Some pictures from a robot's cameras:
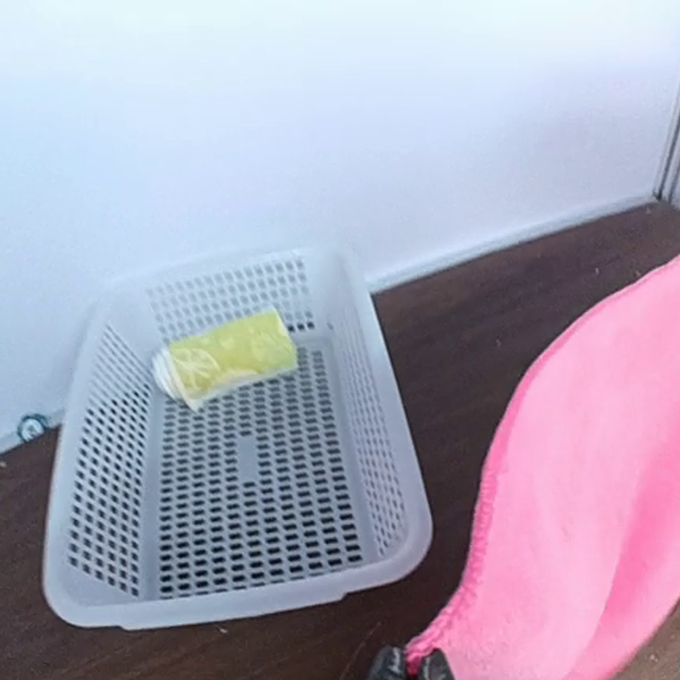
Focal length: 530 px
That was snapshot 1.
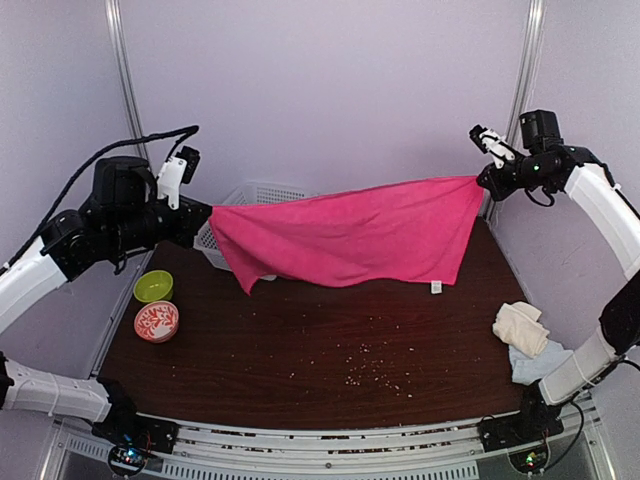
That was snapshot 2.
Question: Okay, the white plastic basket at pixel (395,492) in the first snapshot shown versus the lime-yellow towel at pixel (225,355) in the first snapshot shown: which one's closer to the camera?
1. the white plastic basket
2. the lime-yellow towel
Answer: 1.

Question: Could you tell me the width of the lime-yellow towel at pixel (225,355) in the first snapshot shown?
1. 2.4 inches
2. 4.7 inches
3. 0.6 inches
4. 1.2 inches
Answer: 1.

